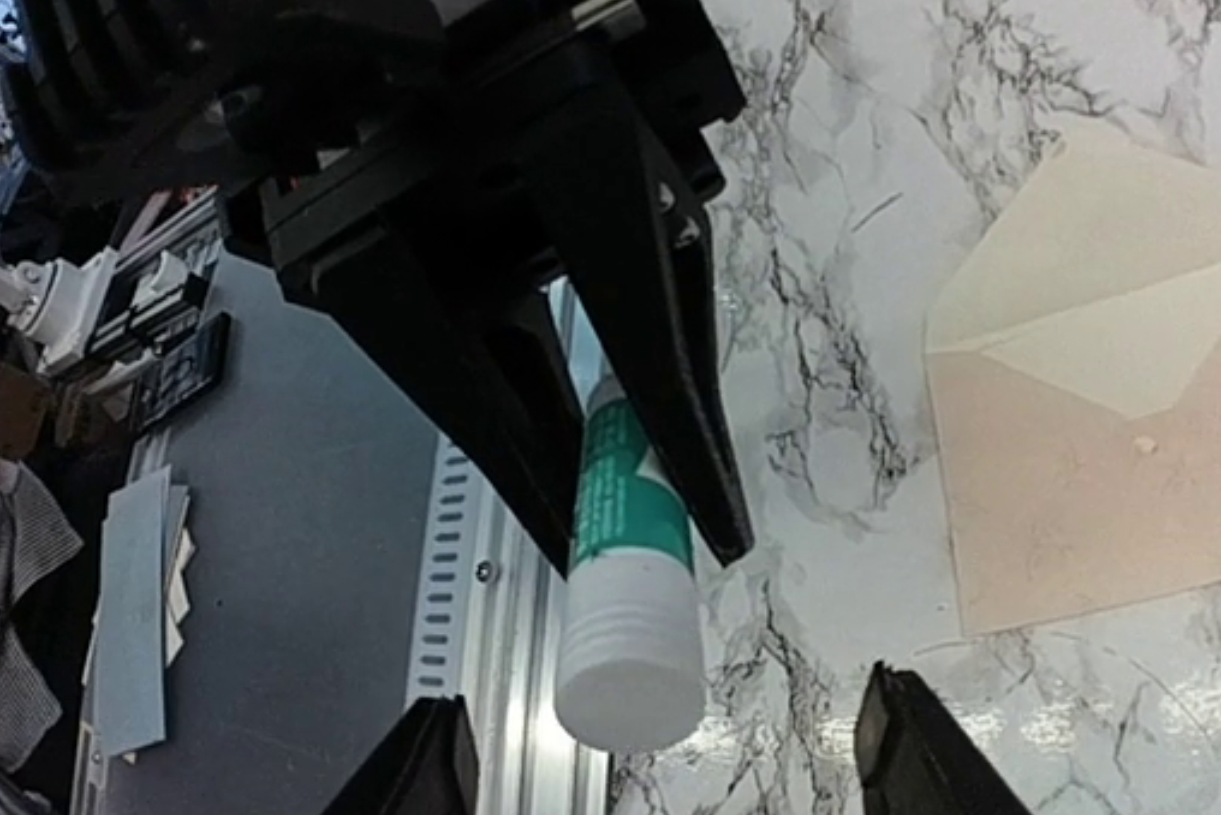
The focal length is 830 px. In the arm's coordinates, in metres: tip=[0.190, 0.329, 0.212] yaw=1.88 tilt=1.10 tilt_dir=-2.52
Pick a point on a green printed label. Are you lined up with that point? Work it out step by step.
Green printed label: pixel (626, 501)
Spot straight below the gripper: (650, 737)
Gap right in the image ~ -0.009 m
Gap up in the image ~ 0.038 m
Image right, in the arm's axes = (cos(yaw), sin(yaw)) = (cos(1.88), sin(1.88)) = (-0.304, 0.953)
Image up, in the arm's axes = (-sin(yaw), cos(yaw)) = (-0.953, -0.304)
Move = gap right * image right + gap up * image up = -0.009 * (-0.304, 0.953) + 0.038 * (-0.953, -0.304) = (-0.033, -0.020) m
Target = tip + move = (0.190, 0.329) + (-0.033, -0.020) = (0.157, 0.309) m
Length of the move = sqrt((-0.033)**2 + (-0.020)**2) = 0.039 m
Lined up (within 0.02 m)? 0.039 >= 0.02, so no
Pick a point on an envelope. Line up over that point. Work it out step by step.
Envelope: pixel (1154, 417)
Spot straight below the gripper: (650, 737)
Gap right in the image ~ 0.090 m
Gap up in the image ~ 0.096 m
Image right, in the arm's axes = (cos(yaw), sin(yaw)) = (cos(1.88), sin(1.88)) = (-0.304, 0.953)
Image up, in the arm's axes = (-sin(yaw), cos(yaw)) = (-0.953, -0.304)
Move = gap right * image right + gap up * image up = 0.090 * (-0.304, 0.953) + 0.096 * (-0.953, -0.304) = (-0.119, 0.057) m
Target = tip + move = (0.190, 0.329) + (-0.119, 0.057) = (0.071, 0.386) m
Length of the move = sqrt((-0.119)**2 + 0.057**2) = 0.132 m
Lined up before the move (within 0.02 m)? 0.132 >= 0.02, so no
